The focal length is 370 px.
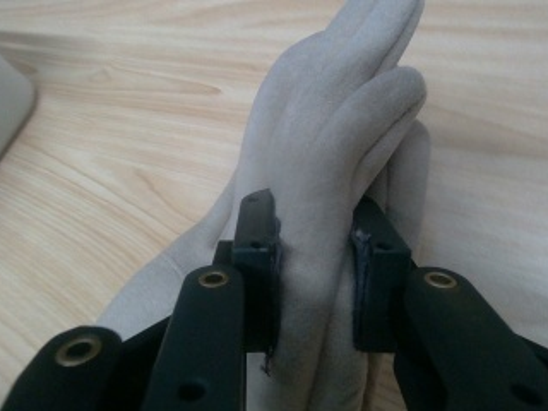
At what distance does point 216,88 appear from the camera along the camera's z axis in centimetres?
20.6

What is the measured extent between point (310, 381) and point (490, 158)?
0.353 feet

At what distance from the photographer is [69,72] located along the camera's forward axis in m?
0.265

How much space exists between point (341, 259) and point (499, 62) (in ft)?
0.416

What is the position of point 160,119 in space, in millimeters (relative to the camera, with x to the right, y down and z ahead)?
(-65, -50, 212)

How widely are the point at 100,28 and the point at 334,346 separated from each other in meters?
0.290

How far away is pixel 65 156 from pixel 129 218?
7.7cm

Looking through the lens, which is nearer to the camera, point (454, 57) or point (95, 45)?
point (454, 57)

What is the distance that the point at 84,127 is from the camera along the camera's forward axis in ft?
0.762

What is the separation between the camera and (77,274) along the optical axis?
185 mm

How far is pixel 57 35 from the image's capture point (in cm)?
29.5

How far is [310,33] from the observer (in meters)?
0.199

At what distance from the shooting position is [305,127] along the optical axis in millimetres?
90

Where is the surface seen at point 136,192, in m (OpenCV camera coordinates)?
(-0.072, -0.007, 0.194)

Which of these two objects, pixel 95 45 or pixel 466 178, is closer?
pixel 466 178

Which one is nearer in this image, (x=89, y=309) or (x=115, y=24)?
(x=89, y=309)

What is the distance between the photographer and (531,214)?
0.419ft

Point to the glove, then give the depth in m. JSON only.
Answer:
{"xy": [317, 283], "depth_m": 0.083}
